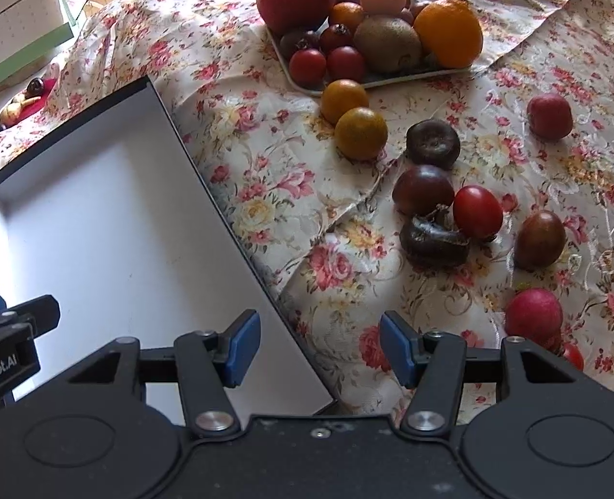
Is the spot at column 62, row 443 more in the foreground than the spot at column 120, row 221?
Yep.
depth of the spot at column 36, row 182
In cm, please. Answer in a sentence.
The spot at column 36, row 182 is at a depth of 29.2 centimetres.
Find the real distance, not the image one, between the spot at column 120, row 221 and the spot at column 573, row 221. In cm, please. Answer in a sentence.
The spot at column 573, row 221 lies at a distance from the spot at column 120, row 221 of about 35.0 centimetres.
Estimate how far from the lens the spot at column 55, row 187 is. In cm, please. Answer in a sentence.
From the viewpoint of this photo, the spot at column 55, row 187 is 28.8 centimetres away.
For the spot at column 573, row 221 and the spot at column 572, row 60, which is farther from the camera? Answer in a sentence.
Of the pair the spot at column 573, row 221 and the spot at column 572, row 60, the one farther out is the spot at column 572, row 60.
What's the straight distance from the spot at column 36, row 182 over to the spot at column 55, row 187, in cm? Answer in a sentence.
The estimated distance from the spot at column 55, row 187 to the spot at column 36, row 182 is 3.4 centimetres.
